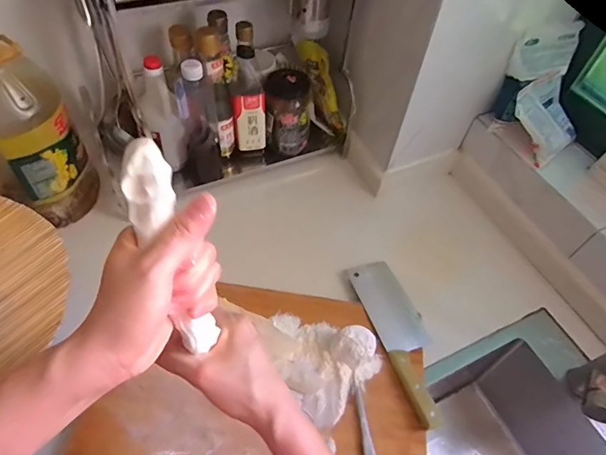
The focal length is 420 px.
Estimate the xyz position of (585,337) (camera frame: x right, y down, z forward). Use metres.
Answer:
(0.463, 0.180, 0.693)

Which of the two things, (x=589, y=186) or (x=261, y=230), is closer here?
(x=589, y=186)

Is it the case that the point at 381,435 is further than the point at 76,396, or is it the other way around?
the point at 381,435

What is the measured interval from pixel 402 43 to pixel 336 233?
44.8 centimetres

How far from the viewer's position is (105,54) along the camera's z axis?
641 mm

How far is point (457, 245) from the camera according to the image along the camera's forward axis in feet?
2.897

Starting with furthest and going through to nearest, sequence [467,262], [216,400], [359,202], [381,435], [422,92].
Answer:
[359,202] → [467,262] → [422,92] → [381,435] → [216,400]

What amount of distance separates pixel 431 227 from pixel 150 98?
0.622 metres

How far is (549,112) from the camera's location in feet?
2.574

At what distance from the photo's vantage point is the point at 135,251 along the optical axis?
0.282 meters

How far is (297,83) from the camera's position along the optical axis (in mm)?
779

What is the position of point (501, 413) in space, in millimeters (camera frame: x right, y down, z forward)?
(382, 357, 815)

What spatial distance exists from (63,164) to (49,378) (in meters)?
0.509

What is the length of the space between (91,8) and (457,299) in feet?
2.587

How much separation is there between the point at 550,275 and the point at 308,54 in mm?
611

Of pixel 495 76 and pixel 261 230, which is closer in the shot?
pixel 495 76

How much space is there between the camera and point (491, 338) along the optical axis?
27.87 inches

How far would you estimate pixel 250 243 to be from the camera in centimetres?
107.3

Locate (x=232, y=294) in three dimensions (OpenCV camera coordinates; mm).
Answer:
(-113, 107, 677)

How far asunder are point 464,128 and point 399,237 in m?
0.274

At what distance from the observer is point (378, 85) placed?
2.750ft

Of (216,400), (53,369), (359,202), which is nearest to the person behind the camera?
(53,369)

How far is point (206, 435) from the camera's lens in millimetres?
564
